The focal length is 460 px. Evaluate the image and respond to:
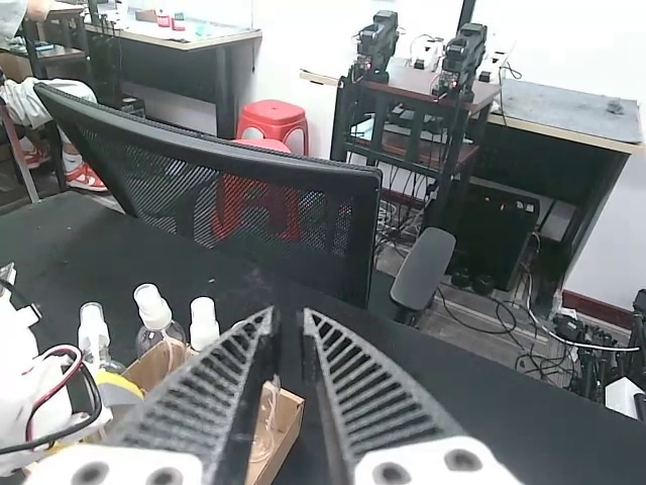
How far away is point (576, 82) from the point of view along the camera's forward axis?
1.363m

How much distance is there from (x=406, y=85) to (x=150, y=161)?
2.546 ft

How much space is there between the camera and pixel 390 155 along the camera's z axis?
1.165 metres

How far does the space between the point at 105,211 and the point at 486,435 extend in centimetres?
57.4

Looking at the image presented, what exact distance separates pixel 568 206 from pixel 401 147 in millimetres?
713

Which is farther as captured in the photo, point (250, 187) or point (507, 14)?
point (507, 14)

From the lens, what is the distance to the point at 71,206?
678 mm

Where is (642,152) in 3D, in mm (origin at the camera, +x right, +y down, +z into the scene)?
(756, -200, 1062)

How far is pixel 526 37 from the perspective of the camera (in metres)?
1.378

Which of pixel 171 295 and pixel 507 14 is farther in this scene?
pixel 507 14

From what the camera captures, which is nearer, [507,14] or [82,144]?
[82,144]

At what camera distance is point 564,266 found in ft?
5.071

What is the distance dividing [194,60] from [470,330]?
1574mm

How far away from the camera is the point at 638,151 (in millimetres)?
1065

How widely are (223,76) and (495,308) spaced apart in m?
1.443

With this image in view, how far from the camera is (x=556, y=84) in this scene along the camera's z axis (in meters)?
1.390

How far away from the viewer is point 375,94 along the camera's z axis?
1.129 metres

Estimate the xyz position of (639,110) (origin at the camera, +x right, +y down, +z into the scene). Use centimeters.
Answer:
(90.4, -35.8, 128.0)

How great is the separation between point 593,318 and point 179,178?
1527 millimetres

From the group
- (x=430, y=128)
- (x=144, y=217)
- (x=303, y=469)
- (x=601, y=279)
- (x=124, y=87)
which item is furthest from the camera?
(x=124, y=87)

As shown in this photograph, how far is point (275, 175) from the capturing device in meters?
0.433

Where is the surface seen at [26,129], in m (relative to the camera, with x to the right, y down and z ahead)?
(-1.141, -0.426, 1.801)

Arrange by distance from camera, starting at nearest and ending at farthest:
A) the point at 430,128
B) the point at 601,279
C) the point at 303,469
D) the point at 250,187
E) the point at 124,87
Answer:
the point at 303,469 < the point at 250,187 < the point at 430,128 < the point at 601,279 < the point at 124,87
